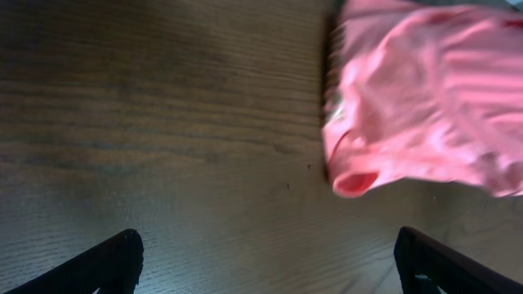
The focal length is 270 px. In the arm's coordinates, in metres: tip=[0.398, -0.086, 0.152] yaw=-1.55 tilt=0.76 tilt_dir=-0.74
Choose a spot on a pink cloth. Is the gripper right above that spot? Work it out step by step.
Pink cloth: pixel (423, 106)
Going straight down, the gripper lands at: (159, 195)
Offset right in the image ≈ 0.282 m
Offset up in the image ≈ 0.099 m
Image right, in the arm's axes = (cos(yaw), sin(yaw)) = (cos(-1.55), sin(-1.55)) = (0.021, -1.000)
Image up, in the arm's axes = (-sin(yaw), cos(yaw)) = (1.000, 0.021)
Move = offset right × image right + offset up × image up = 0.282 × (0.021, -1.000) + 0.099 × (1.000, 0.021) = (0.105, -0.280) m
Goal = tip + move = (0.398, -0.086) + (0.105, -0.280) = (0.503, -0.366) m
Length of the move = √(0.105² + (-0.280)²) = 0.299 m
Lined up (within 0.02 m)? 0.299 ≥ 0.02, so no
